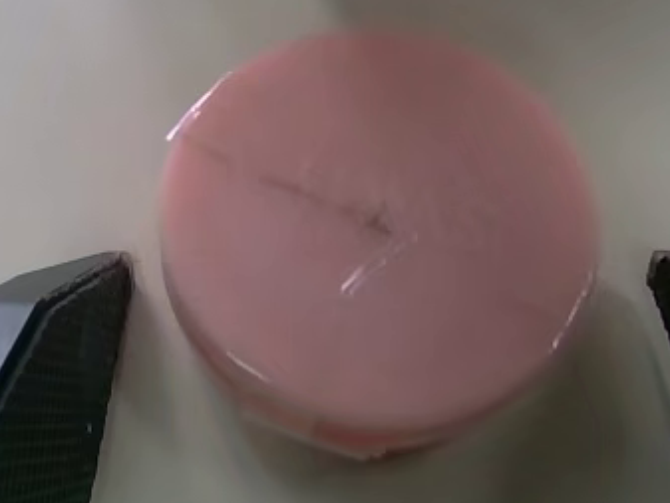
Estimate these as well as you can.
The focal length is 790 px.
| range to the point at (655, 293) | 4 inches |
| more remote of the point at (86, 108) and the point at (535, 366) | the point at (86, 108) |
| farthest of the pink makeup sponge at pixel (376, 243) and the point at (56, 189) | the point at (56, 189) |
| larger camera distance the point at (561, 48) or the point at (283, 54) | the point at (561, 48) |
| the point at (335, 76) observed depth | 3 inches |
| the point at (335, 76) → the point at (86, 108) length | 2 inches |
